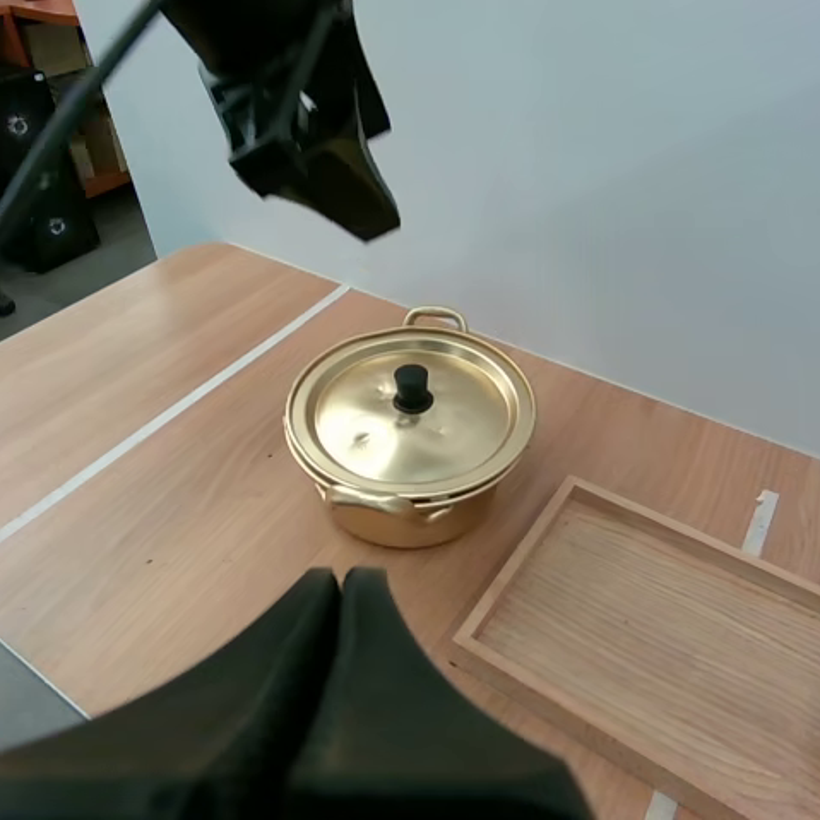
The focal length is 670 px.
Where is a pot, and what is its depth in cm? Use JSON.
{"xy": [408, 421], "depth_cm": 44.3}
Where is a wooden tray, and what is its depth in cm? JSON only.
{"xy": [719, 675], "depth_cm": 38.3}
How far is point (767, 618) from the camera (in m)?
0.41
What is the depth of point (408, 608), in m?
0.42
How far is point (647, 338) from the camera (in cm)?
55.6
